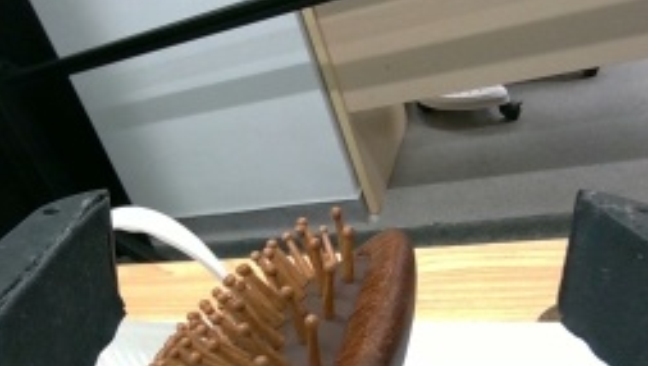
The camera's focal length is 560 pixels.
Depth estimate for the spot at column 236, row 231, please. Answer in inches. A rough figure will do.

around 69 inches

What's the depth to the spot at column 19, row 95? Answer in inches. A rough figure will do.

around 53 inches

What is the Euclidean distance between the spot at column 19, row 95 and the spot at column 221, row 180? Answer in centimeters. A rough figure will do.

around 60 centimeters

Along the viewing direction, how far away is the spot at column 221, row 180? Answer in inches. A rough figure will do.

around 66 inches

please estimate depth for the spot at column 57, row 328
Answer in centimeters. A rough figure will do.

around 8 centimeters

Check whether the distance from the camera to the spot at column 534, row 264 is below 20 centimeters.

nope

